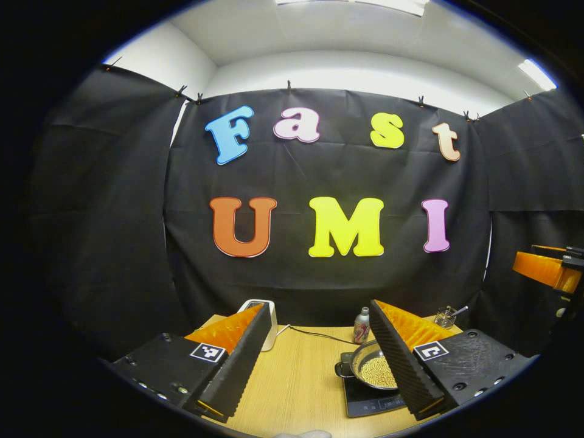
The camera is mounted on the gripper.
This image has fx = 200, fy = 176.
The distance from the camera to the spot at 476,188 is 0.64 m.
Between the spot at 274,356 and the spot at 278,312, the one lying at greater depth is the spot at 278,312.
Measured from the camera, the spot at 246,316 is 0.12 m away.
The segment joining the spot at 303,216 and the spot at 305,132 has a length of 0.41 m.
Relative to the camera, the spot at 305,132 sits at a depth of 0.76 m.
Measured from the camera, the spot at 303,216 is 0.77 m away.
